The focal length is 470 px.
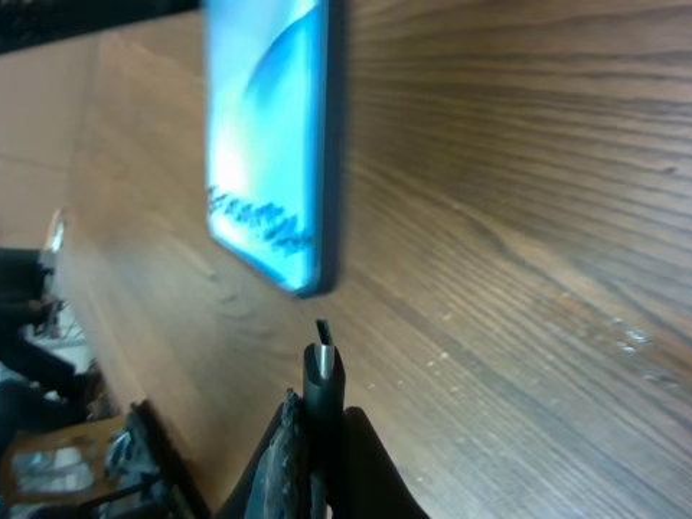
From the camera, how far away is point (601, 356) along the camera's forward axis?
0.22m

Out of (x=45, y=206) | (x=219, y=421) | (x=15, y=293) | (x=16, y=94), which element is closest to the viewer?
(x=219, y=421)

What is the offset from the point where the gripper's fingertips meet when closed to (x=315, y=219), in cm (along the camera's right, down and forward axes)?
(-0.4, -4.3, 0.1)

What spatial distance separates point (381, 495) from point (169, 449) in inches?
19.98

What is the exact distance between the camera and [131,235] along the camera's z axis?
1.931 feet

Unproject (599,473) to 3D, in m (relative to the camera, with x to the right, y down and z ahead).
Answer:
(0.120, 0.101, 0.223)

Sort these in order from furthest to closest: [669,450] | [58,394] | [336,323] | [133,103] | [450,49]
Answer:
[58,394] → [133,103] → [336,323] → [450,49] → [669,450]

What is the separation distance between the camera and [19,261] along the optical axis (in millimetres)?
3336

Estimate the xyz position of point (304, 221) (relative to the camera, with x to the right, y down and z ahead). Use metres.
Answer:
(-0.009, -0.008, 0.098)

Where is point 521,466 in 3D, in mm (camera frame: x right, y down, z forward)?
(92, 109, 248)

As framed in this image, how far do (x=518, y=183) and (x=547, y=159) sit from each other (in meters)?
0.02

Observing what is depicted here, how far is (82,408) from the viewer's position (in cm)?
193.0

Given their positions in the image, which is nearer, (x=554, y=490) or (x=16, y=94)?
(x=554, y=490)

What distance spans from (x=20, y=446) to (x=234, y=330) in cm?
177.6

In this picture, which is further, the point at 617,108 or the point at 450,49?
the point at 450,49

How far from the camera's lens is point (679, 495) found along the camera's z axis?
0.662ft

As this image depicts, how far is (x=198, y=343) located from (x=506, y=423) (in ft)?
1.05

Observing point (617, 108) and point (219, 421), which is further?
point (219, 421)

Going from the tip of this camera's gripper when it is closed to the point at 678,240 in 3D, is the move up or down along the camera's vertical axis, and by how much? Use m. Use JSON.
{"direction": "up", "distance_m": 0.043}

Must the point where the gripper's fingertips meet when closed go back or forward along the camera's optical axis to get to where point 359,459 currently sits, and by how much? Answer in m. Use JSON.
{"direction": "back", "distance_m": 0.025}

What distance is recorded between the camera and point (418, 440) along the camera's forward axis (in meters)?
0.29

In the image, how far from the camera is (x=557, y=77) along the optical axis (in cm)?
24.1

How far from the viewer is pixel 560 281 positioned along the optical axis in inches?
9.34

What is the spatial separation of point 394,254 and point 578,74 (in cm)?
14.4

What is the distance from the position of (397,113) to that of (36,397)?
193.0 centimetres

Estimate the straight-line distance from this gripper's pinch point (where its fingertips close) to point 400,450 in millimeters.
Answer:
226

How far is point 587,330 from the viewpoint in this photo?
22.8 centimetres
